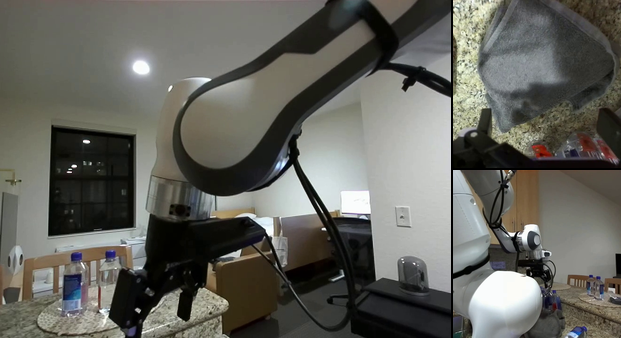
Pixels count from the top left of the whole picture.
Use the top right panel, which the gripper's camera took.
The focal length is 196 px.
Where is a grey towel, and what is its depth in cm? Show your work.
Location: (540, 61)
Edge pixels: (478, 74), (605, 36)
Apparent size = sqrt((605 - 478)**2 + (74 - 36)**2) = 133 px
Real size ~ 25.1 cm
Distance = focal length * real size / apparent size = 196 * 25.1 / 133 = 37.0 cm
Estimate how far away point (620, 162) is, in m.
0.086
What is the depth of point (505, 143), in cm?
10.0
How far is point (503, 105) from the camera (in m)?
0.402
